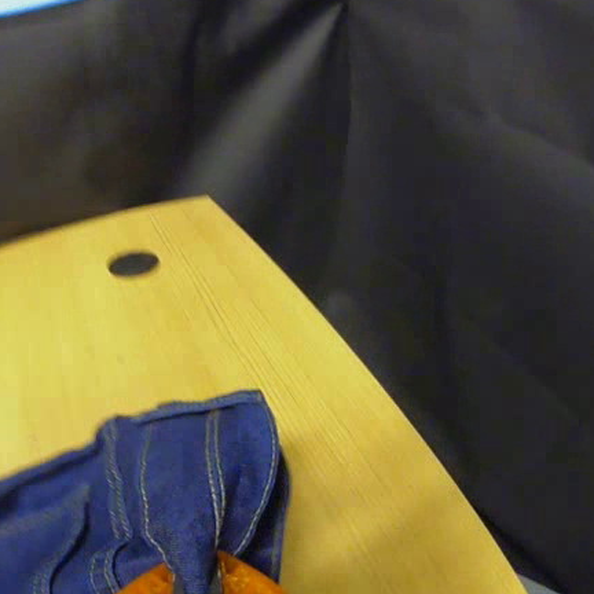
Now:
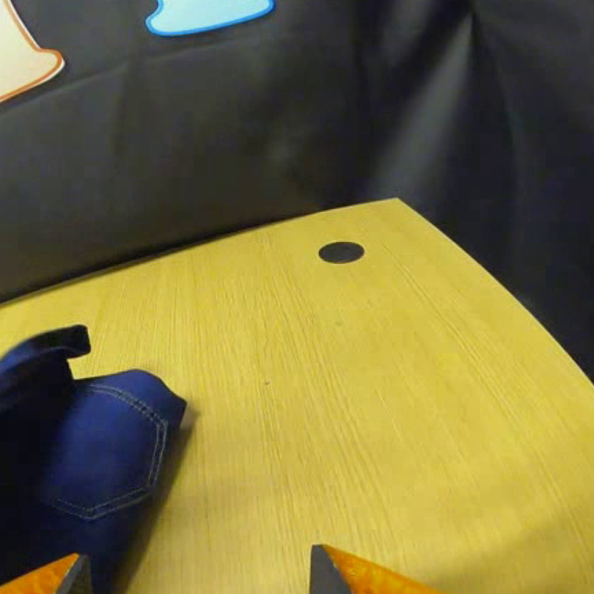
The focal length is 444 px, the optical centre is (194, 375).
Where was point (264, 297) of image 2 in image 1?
[33, 329]
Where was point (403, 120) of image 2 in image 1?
[230, 111]
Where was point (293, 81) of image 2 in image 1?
[104, 65]
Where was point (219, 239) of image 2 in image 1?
out of view
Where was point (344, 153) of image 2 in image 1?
[154, 148]
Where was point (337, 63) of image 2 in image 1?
[163, 45]
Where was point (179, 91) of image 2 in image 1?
out of view
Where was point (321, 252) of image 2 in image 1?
[111, 264]
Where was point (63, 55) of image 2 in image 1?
out of view
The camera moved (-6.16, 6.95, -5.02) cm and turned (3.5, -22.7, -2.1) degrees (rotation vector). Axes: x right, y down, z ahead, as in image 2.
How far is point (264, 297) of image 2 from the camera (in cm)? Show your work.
In image 1: (33, 329)
Lens distortion: too large to triangulate
Depth ≈ 47.1 cm
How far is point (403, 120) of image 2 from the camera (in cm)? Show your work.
In image 1: (230, 111)
Lens distortion: too large to triangulate
Depth ≈ 50.1 cm
